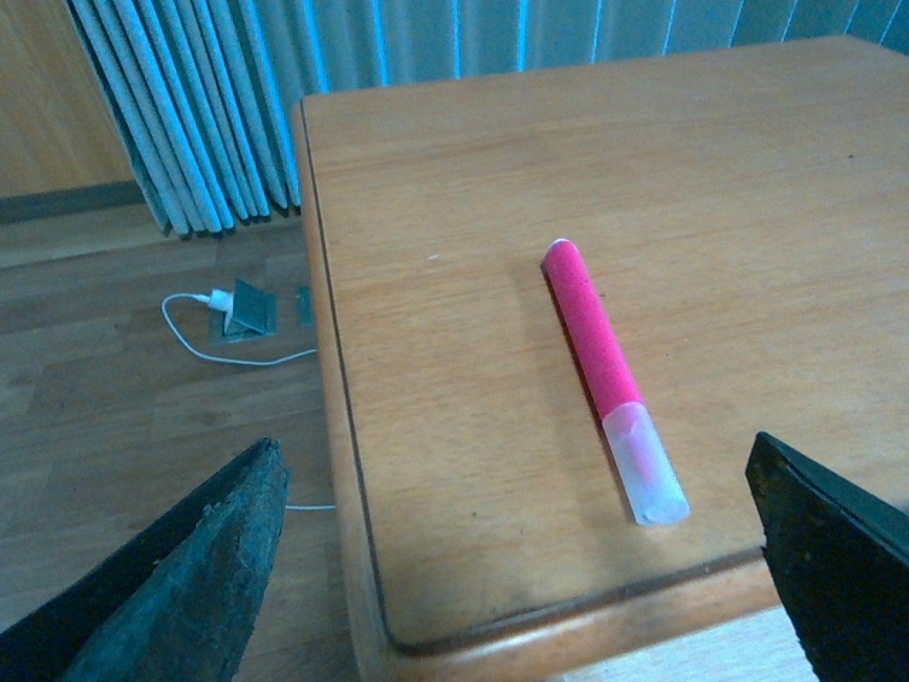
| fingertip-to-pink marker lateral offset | Right by 46 millimetres |
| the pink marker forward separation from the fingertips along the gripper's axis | 88 millimetres |
